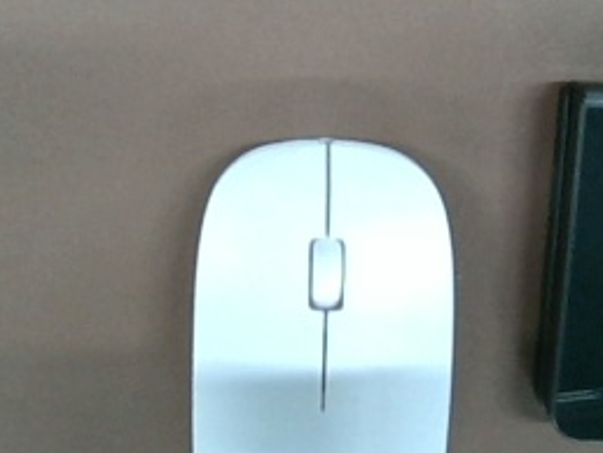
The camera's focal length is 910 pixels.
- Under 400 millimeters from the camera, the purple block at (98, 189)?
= no purple block in this image
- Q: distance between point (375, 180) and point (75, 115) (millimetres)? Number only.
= 69
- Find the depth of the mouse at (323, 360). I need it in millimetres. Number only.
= 197
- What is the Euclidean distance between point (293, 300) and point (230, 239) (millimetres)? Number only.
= 19
